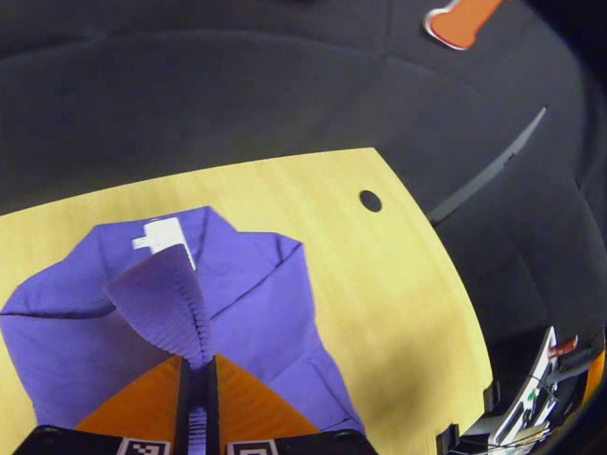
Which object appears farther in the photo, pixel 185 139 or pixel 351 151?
pixel 351 151

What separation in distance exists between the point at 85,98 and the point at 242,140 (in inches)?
10.01

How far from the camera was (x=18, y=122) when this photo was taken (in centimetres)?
17.3

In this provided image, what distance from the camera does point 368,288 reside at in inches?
20.10

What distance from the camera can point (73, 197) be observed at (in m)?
0.360

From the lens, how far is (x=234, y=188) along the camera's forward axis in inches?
19.67

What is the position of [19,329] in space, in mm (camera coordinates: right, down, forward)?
(-349, 153, 227)

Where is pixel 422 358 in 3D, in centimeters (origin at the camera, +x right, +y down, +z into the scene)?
(25.4, 26.7, 49.4)

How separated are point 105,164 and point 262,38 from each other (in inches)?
11.00

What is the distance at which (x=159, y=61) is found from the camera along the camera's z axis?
21.6cm

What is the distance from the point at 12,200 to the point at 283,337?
0.462 metres

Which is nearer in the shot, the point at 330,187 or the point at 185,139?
the point at 185,139

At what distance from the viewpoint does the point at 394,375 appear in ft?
1.473

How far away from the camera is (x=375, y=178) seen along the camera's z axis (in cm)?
68.3

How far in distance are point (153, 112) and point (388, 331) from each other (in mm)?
514

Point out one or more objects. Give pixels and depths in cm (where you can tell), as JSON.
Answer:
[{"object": "ribbed purple sleeve cuff", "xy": [163, 302]}, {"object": "purple garment", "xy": [251, 311], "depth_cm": 38.8}]

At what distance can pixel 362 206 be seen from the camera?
61.2 centimetres

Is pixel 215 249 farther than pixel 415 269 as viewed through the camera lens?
No
